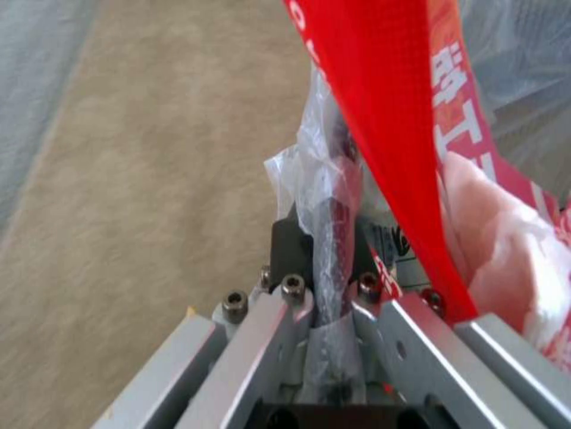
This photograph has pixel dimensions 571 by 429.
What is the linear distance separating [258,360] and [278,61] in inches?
13.83

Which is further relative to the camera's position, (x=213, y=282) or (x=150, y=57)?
(x=150, y=57)

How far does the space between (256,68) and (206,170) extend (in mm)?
126

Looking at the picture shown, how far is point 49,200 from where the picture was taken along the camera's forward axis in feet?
0.97

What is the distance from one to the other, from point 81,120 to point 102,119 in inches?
0.91

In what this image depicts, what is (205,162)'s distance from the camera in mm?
320

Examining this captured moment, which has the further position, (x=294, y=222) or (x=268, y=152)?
(x=268, y=152)

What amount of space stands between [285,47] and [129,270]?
27.6cm

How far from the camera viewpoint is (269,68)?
370 mm

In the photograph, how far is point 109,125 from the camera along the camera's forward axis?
0.33 meters

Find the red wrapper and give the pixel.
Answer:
(386, 118)

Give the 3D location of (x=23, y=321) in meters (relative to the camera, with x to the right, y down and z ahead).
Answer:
(-0.233, 0.070, 0.256)

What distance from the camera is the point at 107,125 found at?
0.33 meters

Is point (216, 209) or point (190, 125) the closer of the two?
point (216, 209)

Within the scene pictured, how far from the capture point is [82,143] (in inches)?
12.65

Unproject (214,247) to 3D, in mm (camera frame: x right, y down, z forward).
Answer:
(-70, 23, 287)

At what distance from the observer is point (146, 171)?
313 millimetres

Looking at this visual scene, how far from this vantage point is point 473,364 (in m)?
0.07

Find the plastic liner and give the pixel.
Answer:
(321,179)
